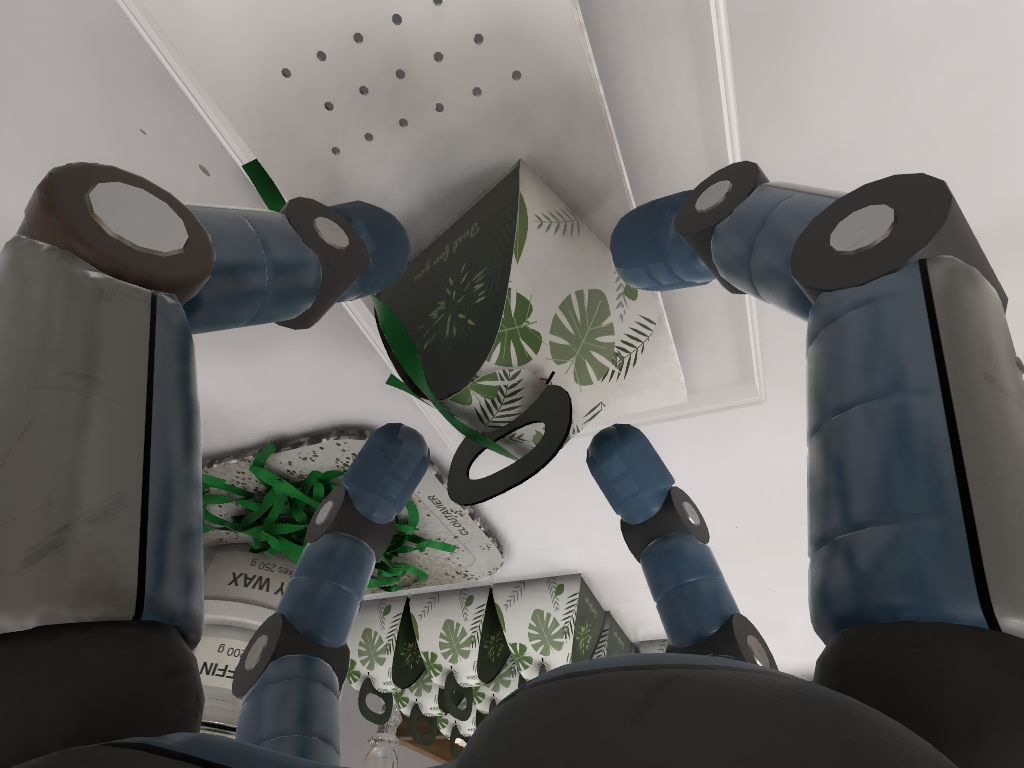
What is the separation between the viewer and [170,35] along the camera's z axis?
145mm

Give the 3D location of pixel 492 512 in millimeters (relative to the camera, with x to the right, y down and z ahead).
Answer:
(-12, 78, 355)

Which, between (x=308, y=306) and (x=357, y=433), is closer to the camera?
(x=308, y=306)

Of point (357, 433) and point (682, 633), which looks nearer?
point (682, 633)

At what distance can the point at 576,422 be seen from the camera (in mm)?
162

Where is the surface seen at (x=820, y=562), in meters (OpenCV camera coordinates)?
(0.032, 0.019, 0.061)

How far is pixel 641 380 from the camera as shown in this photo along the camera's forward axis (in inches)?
8.85

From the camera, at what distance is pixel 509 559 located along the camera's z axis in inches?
15.71

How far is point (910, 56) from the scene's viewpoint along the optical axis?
163 millimetres

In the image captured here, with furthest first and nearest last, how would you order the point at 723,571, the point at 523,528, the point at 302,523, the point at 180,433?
the point at 723,571 > the point at 523,528 > the point at 302,523 > the point at 180,433

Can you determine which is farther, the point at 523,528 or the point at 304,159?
the point at 523,528

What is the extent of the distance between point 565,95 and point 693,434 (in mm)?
188

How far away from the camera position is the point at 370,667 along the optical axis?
0.44 m

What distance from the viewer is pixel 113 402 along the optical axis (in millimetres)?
61

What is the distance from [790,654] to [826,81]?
483mm

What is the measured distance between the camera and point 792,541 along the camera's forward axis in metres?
0.36

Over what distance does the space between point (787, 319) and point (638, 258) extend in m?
0.13

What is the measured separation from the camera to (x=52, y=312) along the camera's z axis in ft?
0.21

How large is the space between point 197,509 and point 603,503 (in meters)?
0.29

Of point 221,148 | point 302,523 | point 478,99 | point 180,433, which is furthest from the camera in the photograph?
point 302,523

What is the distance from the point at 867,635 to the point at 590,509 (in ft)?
0.98

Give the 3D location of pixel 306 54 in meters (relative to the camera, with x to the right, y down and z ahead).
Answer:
(-0.052, -0.083, 0.146)

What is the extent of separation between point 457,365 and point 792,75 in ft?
0.42
